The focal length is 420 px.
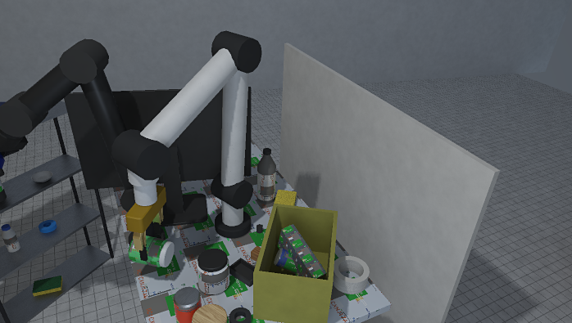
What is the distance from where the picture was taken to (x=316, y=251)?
1357mm

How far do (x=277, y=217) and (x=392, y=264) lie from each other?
0.55 m

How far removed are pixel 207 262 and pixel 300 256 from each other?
0.26 meters

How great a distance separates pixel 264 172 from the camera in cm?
150.2

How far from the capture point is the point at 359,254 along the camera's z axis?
1784 mm

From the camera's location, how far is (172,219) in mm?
1460

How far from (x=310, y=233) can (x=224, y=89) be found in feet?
1.71

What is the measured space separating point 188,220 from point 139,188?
44.5 centimetres

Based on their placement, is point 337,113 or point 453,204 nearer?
point 453,204

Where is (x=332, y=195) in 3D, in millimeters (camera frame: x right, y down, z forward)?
(213, 158, 1902)

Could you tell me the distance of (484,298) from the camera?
2.04 metres

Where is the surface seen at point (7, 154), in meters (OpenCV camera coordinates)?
(-0.779, -0.020, 1.188)

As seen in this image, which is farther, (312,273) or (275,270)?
(275,270)

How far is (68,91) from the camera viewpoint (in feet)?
3.47

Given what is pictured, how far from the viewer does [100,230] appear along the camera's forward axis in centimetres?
236.6

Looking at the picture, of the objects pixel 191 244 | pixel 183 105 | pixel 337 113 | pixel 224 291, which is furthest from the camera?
pixel 337 113

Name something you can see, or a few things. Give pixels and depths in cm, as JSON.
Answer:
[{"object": "bottle", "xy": [266, 178], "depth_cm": 151.6}, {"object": "jar", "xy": [213, 271], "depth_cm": 114.8}]

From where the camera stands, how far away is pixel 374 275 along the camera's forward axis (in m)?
1.71
